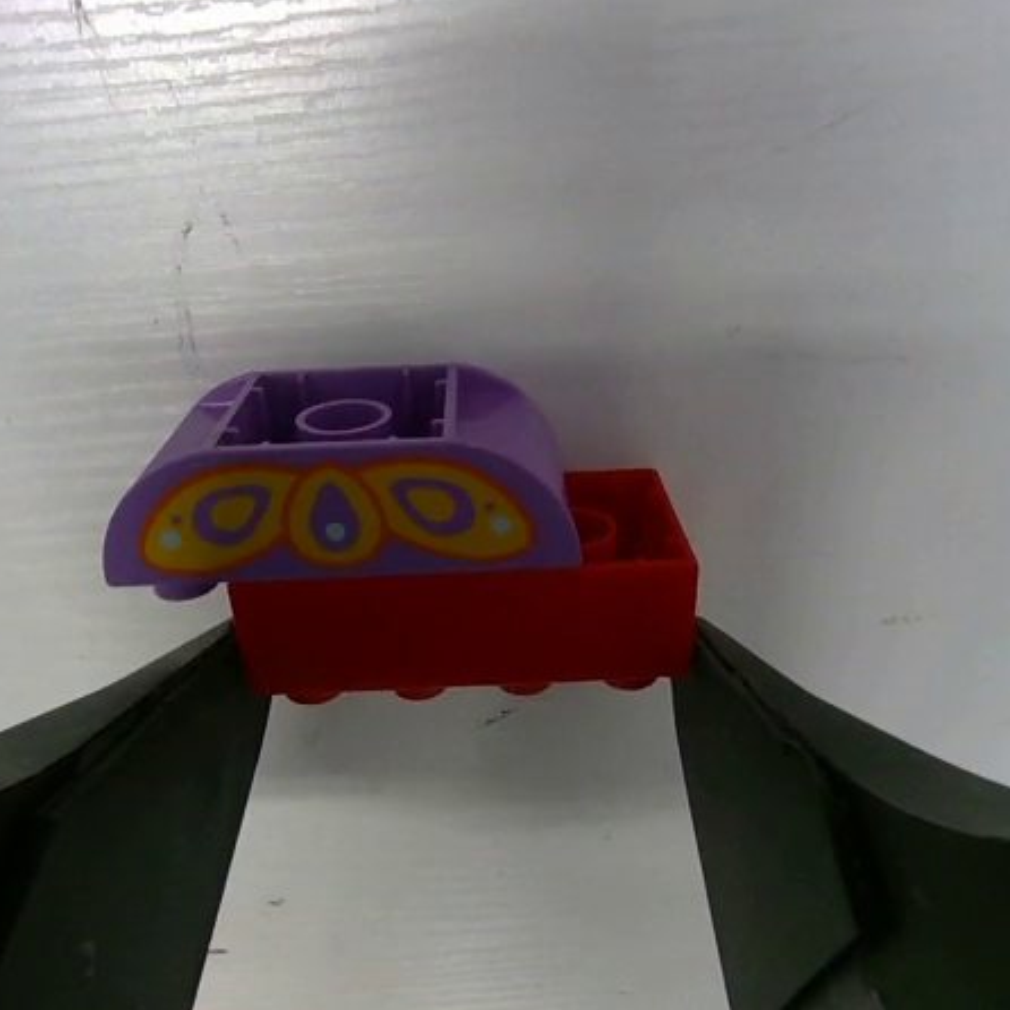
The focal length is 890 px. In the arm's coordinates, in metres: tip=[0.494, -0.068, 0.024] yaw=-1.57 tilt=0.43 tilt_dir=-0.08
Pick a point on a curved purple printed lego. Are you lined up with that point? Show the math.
Curved purple printed lego: at (338, 497)
Where the gripper would land: (470, 635)
Error right in the image ≈ -0.015 m
Error up in the image ≈ 0.037 m
Image right, in the arm's axes = (cos(yaw), sin(yaw)) = (cos(-1.57), sin(-1.57)) = (0.001, -1.000)
Image up, in the arm's axes = (-sin(yaw), cos(yaw)) = (1.000, 0.001)
Move = error right × image right + error up × image up = -0.015 × (0.001, -1.000) + 0.037 × (1.000, 0.001) = (0.037, 0.015) m
New position = tip + move = (0.494, -0.068) + (0.037, 0.015) = (0.531, -0.053) m
Distance to move = √(0.037² + 0.015²) = 0.040 m
Lined up (within 0.02 m)? 0.040 ≥ 0.02, so no
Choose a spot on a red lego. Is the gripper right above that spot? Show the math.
Red lego: at (465, 603)
Where the gripper would land: (470, 635)
Error right in the image ≈ 0.000 m
Error up in the image ≈ 0.018 m
Image right, in the arm's axes = (cos(yaw), sin(yaw)) = (cos(-1.57), sin(-1.57)) = (0.001, -1.000)
Image up, in the arm's axes = (-sin(yaw), cos(yaw)) = (1.000, 0.001)
Move = error right × image right + error up × image up = 0.000 × (0.001, -1.000) + 0.018 × (1.000, 0.001) = (0.018, 0.000) m
New position = tip + move = (0.494, -0.068) + (0.018, 0.000) = (0.512, -0.068) m
Distance to move = √(0.018² + 0.000²) = 0.018 m
Lined up (within 0.02 m)? 0.018 < 0.02, so yes
